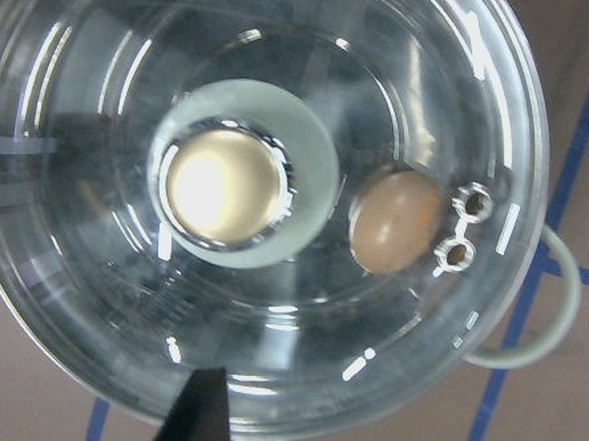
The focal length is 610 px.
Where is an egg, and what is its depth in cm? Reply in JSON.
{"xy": [395, 217], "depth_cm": 31.7}
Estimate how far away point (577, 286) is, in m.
0.277
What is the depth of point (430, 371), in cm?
26.4
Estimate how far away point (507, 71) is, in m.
0.255
